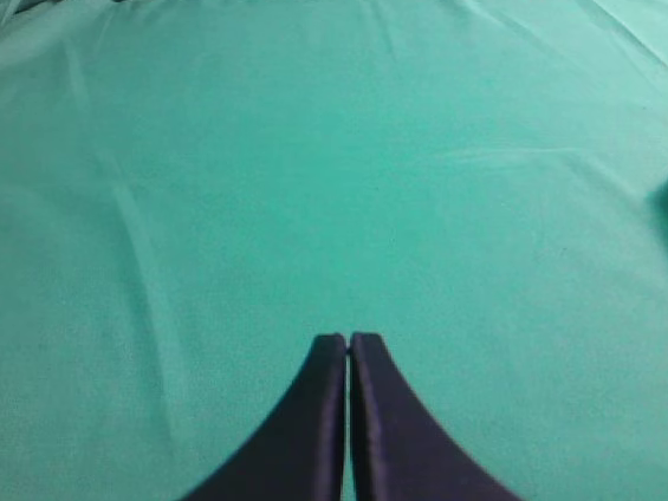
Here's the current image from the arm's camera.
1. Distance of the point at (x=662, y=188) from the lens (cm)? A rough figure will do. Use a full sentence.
The z-distance from the camera to the point at (x=662, y=188) is 36 cm.
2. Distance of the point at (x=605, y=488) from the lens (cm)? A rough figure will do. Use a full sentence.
The z-distance from the camera to the point at (x=605, y=488) is 23 cm.
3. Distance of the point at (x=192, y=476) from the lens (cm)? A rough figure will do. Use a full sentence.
The z-distance from the camera to the point at (x=192, y=476) is 25 cm.
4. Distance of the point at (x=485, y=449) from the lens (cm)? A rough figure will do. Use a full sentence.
The z-distance from the camera to the point at (x=485, y=449) is 24 cm.
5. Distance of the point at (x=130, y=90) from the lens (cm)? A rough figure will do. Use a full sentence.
The z-distance from the camera to the point at (x=130, y=90) is 47 cm.
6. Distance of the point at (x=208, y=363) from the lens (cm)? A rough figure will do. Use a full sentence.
The z-distance from the camera to the point at (x=208, y=363) is 28 cm.
